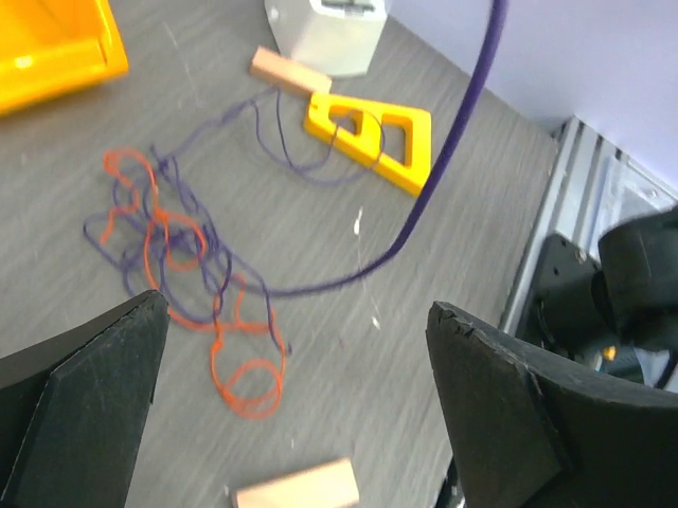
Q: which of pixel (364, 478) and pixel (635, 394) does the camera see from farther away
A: pixel (364, 478)
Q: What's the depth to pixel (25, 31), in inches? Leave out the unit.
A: 13.5
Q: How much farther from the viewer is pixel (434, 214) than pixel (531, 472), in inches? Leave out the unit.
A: 13.8
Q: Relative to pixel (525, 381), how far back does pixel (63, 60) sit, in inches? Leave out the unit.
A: 8.5
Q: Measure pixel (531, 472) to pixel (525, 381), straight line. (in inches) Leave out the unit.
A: 0.6
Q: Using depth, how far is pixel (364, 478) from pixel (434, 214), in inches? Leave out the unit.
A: 9.4
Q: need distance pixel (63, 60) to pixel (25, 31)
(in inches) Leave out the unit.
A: 3.3
